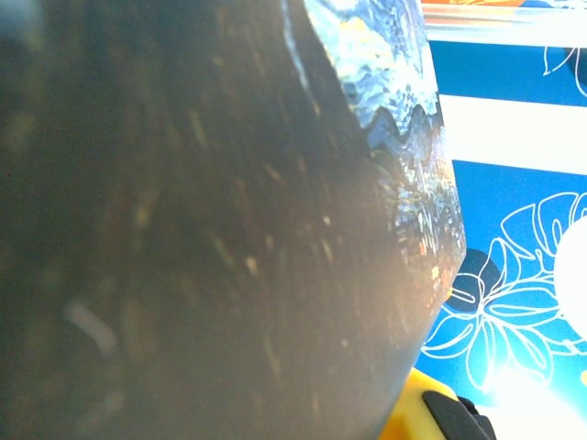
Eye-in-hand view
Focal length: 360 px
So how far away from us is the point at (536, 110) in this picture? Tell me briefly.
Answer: The point at (536, 110) is at a depth of 61.4 cm.
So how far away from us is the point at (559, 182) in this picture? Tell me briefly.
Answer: The point at (559, 182) is at a depth of 60.4 cm.
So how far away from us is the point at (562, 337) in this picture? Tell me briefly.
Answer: The point at (562, 337) is at a depth of 59.5 cm.
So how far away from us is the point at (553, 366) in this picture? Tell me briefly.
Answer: The point at (553, 366) is at a depth of 59.6 cm.
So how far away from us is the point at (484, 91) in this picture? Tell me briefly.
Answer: The point at (484, 91) is at a depth of 62.9 cm.
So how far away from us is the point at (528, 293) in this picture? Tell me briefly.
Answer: The point at (528, 293) is at a depth of 60.7 cm.
